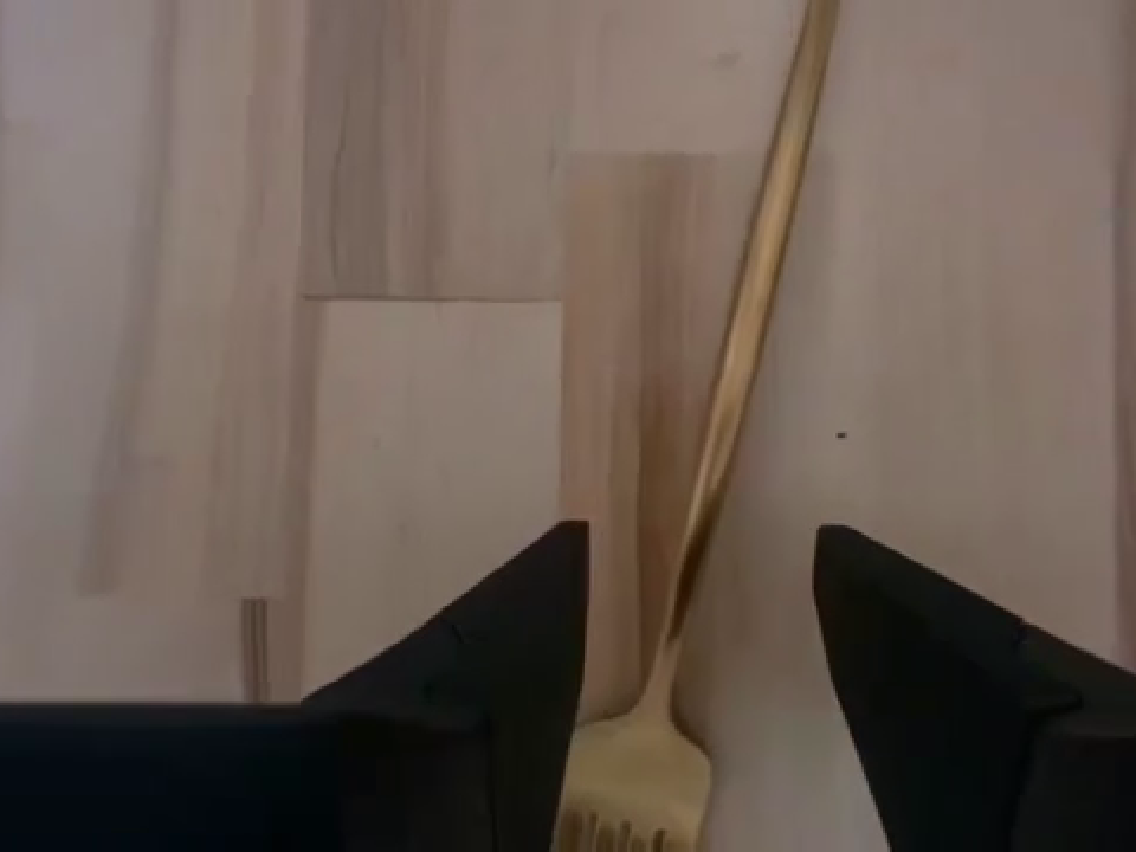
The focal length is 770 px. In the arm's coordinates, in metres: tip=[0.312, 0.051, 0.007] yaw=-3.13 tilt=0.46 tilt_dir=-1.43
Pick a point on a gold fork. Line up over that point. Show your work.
Gold fork: at (718, 474)
Going straight down, the gripper lands at: (715, 559)
Gap right in the picture: about 0.000 m
Gap up in the picture: about 0.014 m
Picture right, in the arm's axes = (cos(yaw), sin(yaw)) = (cos(-3.13), sin(-3.13)) = (-1.000, -0.012)
Picture up, in the arm's axes = (-sin(yaw), cos(yaw)) = (0.012, -1.000)
Move = gap right * picture right + gap up * picture up = 0.000 * (-1.000, -0.012) + 0.014 * (0.012, -1.000) = (0.000, -0.014) m
Target = tip + move = (0.312, 0.051) + (0.000, -0.014) = (0.312, 0.037) m
Length of the move = sqrt(0.000^2 + (-0.014)^2) = 0.014 m
Lined up already (within 0.02 m)? 0.014 < 0.02, so yes
